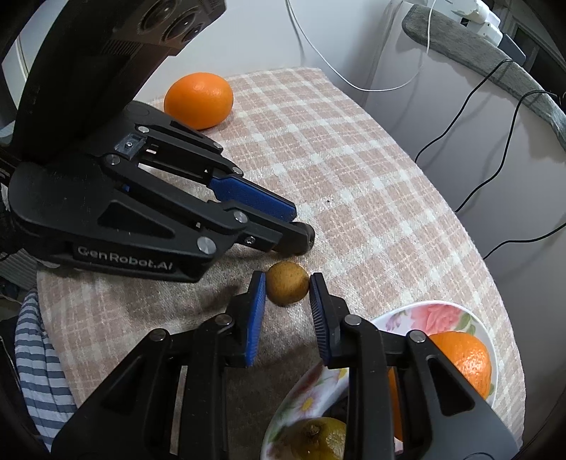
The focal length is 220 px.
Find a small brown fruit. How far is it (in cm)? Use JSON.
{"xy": [287, 288], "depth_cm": 11.8}
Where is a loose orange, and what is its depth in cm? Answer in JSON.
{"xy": [199, 100], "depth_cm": 16.9}
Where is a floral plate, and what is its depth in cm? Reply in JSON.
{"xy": [400, 318], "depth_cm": 10.1}
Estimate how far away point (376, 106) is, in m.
0.416
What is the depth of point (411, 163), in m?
0.204
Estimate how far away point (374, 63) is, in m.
0.349
